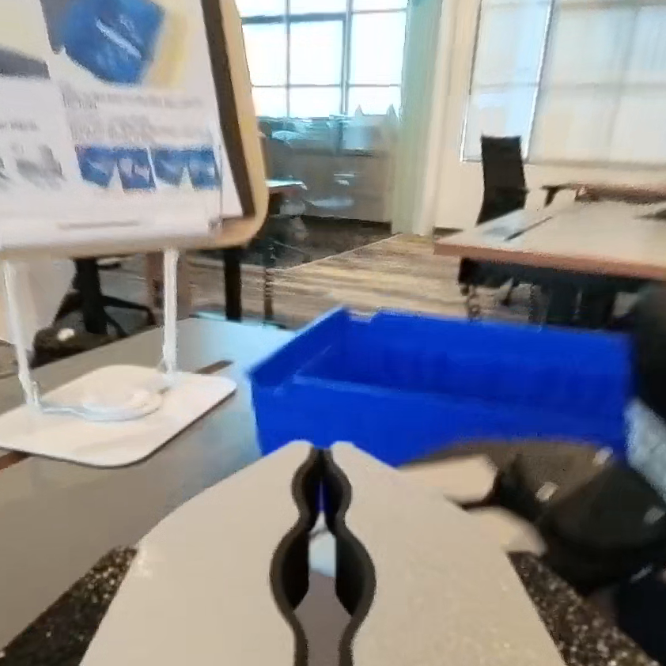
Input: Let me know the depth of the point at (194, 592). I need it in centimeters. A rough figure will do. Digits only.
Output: 8
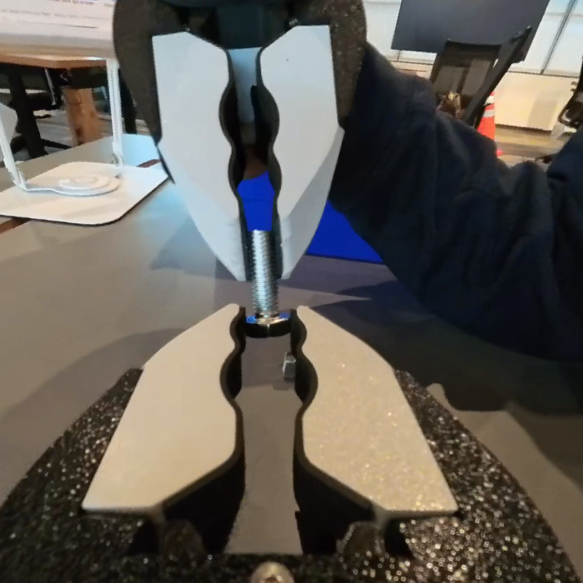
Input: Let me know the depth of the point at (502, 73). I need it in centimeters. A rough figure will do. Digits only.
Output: 171
